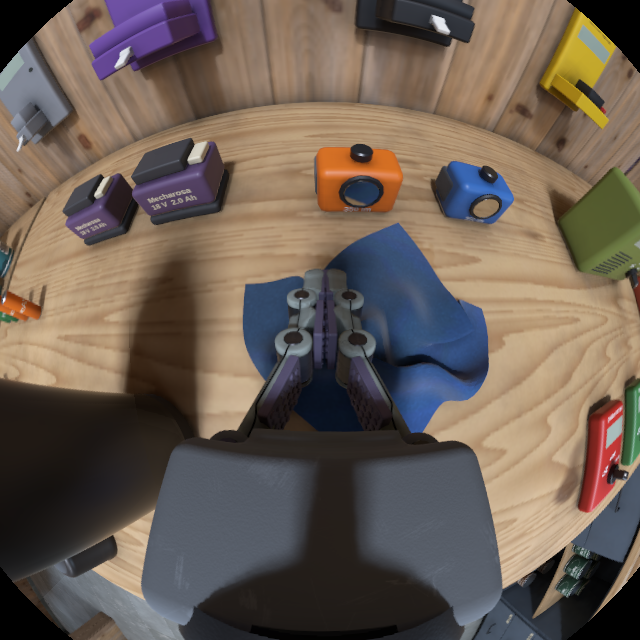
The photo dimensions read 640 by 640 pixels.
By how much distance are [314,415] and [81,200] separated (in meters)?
0.28

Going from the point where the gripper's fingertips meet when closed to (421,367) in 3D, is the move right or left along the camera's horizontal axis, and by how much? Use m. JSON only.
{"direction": "right", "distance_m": 0.055}

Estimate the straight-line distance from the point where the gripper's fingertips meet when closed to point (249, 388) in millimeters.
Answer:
73

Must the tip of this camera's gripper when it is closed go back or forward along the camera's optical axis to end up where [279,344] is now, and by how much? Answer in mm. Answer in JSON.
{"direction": "back", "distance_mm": 47}

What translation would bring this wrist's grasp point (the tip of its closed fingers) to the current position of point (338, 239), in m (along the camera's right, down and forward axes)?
(0.011, -0.048, 0.036)

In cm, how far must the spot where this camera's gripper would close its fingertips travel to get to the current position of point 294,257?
5.0

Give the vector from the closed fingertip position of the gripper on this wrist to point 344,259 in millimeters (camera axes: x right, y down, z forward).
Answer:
(14, -31, 29)

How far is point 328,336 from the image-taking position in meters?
0.10

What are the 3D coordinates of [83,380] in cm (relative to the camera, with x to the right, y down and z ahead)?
(-21.5, 5.5, 14.2)

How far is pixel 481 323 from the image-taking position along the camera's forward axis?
0.504 ft

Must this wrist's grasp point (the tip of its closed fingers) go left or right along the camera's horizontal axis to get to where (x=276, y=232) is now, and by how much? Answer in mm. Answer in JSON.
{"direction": "left", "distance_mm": 36}

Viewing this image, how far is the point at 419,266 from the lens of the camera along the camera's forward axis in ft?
0.55

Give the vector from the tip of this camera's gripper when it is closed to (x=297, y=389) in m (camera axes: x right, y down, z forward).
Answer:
(-0.012, 0.040, -0.044)

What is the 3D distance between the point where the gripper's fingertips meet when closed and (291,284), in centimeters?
3.4

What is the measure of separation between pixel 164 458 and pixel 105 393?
0.05 meters

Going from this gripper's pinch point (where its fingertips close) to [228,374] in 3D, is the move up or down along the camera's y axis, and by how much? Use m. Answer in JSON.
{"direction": "down", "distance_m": 0.047}

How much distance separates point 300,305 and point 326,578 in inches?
4.11

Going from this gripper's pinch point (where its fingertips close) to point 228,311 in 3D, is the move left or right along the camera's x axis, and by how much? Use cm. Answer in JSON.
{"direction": "left", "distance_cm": 6.6}

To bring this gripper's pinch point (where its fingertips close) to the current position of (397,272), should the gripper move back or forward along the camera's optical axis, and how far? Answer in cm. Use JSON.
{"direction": "forward", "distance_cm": 2.5}

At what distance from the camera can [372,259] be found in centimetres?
16.9
